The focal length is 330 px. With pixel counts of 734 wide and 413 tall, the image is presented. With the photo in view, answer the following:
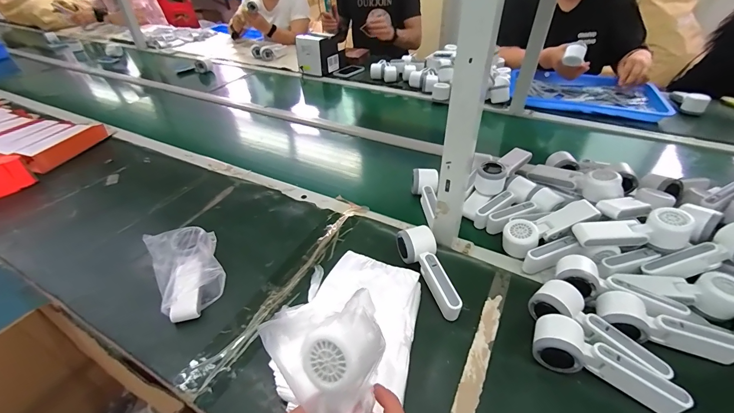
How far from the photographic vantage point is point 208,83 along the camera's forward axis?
60.53 inches

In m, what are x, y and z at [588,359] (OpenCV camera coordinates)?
(0.288, 0.198, 0.432)

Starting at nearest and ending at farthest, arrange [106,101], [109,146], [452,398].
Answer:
[452,398] < [109,146] < [106,101]

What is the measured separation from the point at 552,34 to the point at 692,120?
2.018 ft

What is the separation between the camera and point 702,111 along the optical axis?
1049 millimetres

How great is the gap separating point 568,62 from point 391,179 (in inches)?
59.61

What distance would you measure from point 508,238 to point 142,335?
2.006 feet

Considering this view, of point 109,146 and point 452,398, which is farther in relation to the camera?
point 109,146

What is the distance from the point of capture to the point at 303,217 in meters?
0.706

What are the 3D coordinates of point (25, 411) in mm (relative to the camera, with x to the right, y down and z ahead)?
(-730, 438, 713)

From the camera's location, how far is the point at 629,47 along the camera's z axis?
4.432 feet

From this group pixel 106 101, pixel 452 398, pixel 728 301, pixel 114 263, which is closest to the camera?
pixel 452 398

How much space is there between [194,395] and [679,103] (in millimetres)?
1508

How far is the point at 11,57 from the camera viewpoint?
172.0cm

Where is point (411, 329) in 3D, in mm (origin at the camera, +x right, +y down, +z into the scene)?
(63, 173, 471)

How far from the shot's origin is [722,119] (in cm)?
103.8

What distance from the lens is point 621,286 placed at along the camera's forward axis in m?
0.486

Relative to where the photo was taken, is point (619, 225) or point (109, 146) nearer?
point (619, 225)

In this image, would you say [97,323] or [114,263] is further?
[114,263]

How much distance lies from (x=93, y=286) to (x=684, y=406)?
34.57 inches

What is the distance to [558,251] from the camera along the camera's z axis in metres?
0.557

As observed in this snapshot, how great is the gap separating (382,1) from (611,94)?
1067 mm

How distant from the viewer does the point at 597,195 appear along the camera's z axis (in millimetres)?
621
